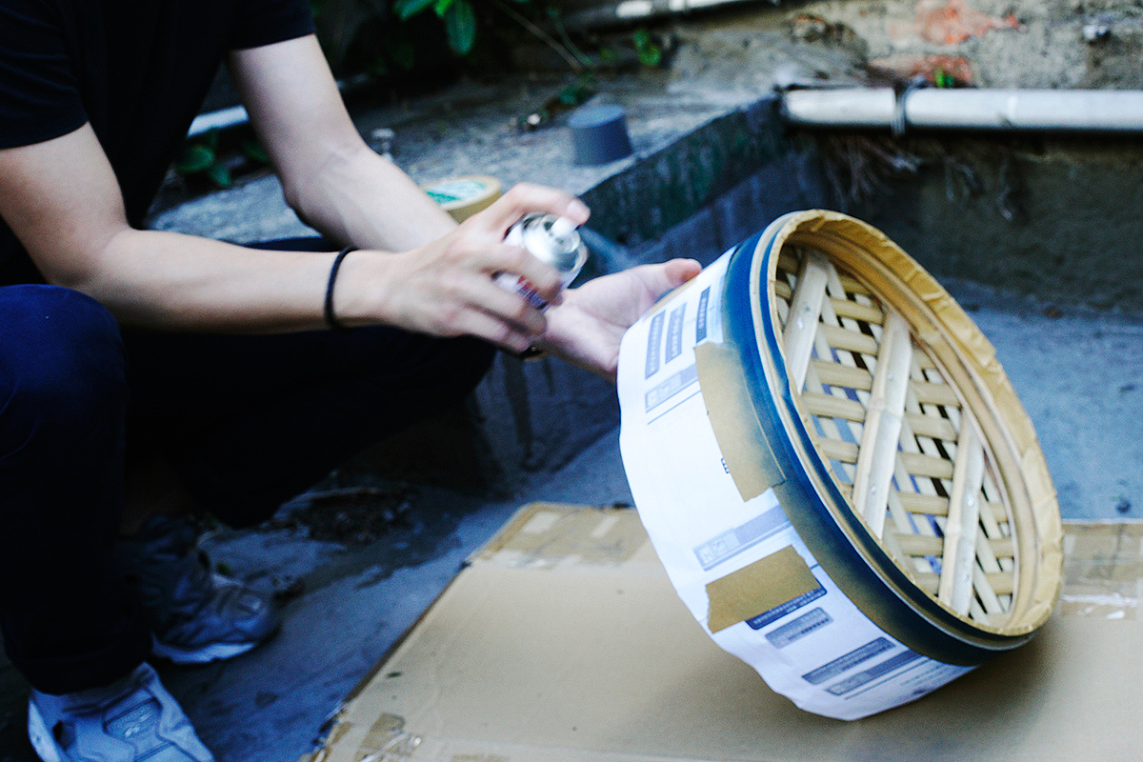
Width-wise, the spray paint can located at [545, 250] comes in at 6.3cm.
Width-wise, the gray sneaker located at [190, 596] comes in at 10.8cm.
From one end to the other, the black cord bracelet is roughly 6.4cm.
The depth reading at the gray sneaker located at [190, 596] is 148.1cm.
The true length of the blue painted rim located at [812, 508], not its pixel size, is 32.3cm.
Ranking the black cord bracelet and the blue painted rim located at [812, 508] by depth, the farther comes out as the black cord bracelet.
